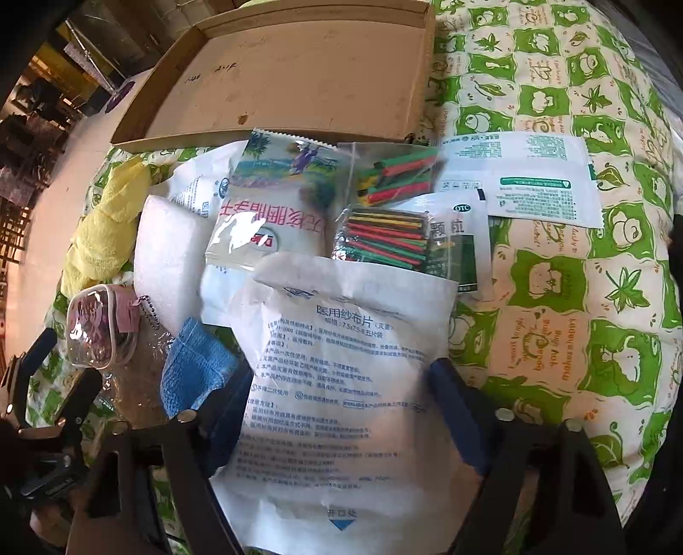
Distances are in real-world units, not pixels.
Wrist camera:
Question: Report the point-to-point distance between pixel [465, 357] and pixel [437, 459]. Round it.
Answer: ~5 centimeters

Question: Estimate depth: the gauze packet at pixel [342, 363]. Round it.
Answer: About 9 centimeters from the camera.

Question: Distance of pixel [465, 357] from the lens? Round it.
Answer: I'd estimate 12 centimeters.

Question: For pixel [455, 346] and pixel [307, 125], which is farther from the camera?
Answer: Pixel [307, 125] is more distant.

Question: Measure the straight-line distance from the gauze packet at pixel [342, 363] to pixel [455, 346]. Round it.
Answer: I get 7 centimeters.

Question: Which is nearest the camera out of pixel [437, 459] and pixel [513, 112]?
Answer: Pixel [437, 459] is nearer the lens.

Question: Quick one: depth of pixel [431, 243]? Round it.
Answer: Approximately 14 centimeters.

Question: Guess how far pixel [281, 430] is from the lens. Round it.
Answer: The camera is 8 centimeters from pixel [281, 430].

